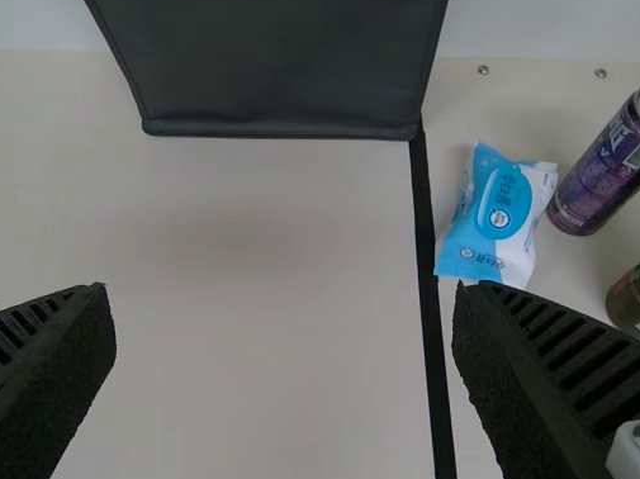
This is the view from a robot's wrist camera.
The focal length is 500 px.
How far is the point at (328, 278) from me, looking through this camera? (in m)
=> 0.473 m
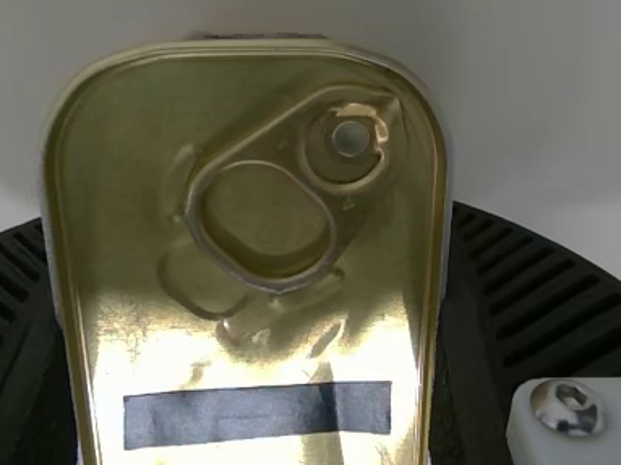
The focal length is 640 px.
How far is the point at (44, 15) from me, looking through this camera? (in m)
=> 0.124 m
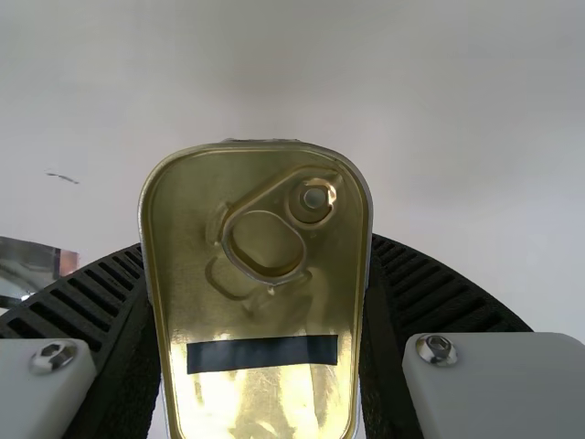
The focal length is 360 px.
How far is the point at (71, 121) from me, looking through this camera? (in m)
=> 0.266 m
